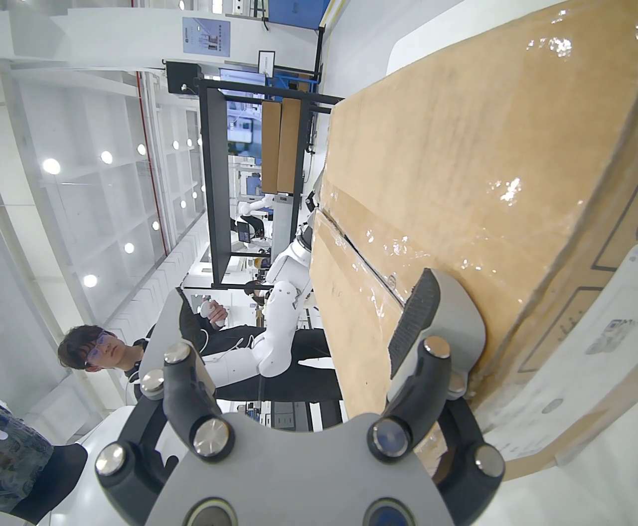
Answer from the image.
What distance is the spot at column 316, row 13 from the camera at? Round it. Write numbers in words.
Three hundred fifteen centimetres
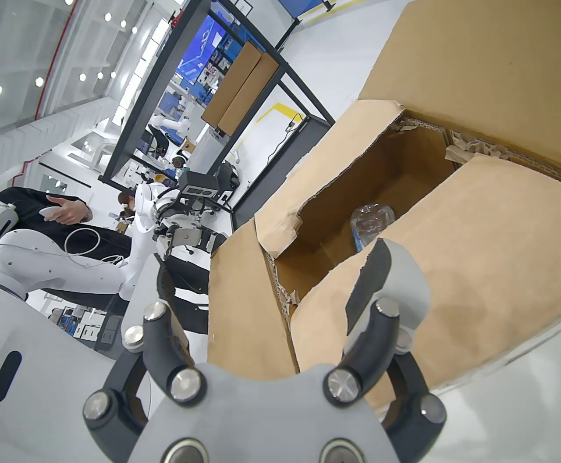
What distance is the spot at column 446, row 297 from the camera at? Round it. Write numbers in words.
Thirteen centimetres
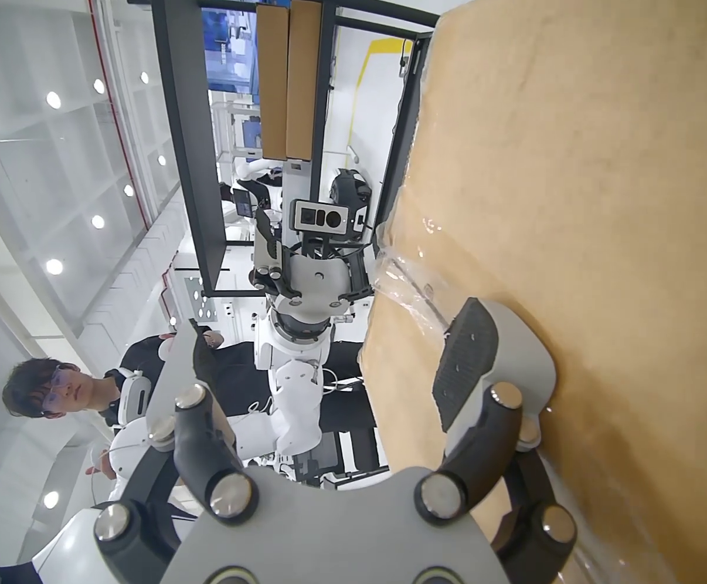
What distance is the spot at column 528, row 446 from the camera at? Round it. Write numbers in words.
Seven centimetres
